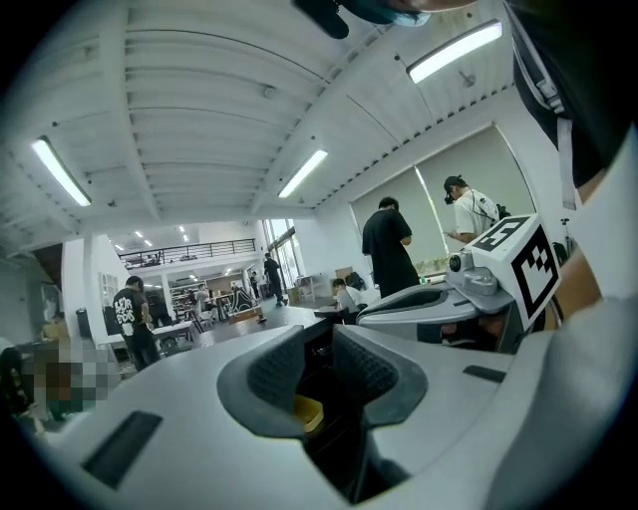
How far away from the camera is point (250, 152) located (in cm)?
190.6

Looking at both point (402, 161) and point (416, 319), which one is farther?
point (402, 161)

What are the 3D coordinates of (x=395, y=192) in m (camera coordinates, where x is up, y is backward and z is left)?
(1.246, -2.909, -1.663)

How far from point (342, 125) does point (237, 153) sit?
1571 millimetres

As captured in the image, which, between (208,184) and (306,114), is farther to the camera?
(208,184)

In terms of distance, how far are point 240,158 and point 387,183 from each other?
2882mm

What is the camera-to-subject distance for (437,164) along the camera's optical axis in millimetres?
2218

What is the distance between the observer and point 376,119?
1.725m

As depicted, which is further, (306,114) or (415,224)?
(415,224)

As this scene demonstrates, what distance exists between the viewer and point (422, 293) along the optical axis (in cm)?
16.3

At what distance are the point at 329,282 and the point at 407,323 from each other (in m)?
4.141

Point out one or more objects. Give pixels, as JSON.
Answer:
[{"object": "yellow container", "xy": [308, 412]}]

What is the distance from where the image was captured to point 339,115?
159.7 cm

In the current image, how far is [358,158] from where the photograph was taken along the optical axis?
267.2 centimetres

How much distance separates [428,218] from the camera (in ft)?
8.458

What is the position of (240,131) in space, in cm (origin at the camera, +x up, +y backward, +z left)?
(150.3, -148.7, 97.0)

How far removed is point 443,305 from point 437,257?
332.1 centimetres

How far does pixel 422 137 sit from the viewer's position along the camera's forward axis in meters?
2.108
